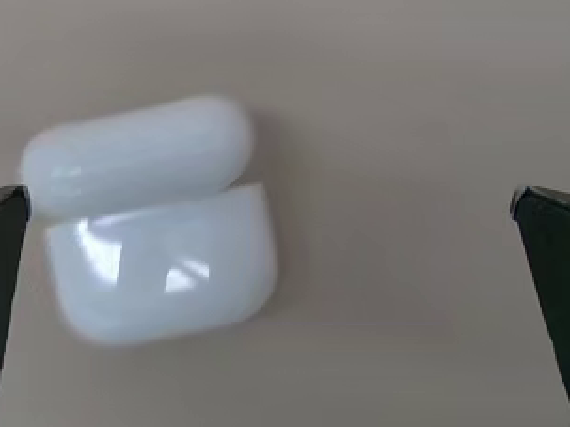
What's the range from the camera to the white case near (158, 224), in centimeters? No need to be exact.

16

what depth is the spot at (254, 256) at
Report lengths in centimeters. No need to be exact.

17

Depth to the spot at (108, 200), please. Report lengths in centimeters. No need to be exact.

15

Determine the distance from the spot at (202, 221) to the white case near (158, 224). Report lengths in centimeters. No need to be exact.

1

